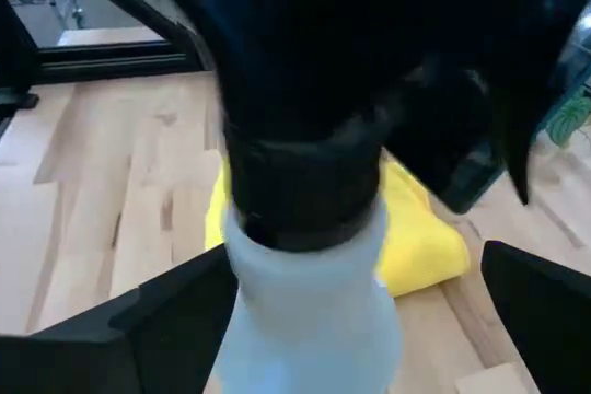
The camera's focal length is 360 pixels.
Tell me whether the yellow microfiber cloth near <424, 258> sits left of the fingers. No
Along the gripper's forward direction, how far do the fingertips have left to the yellow microfiber cloth near <424, 258>, in centimetres? 13.8 centimeters
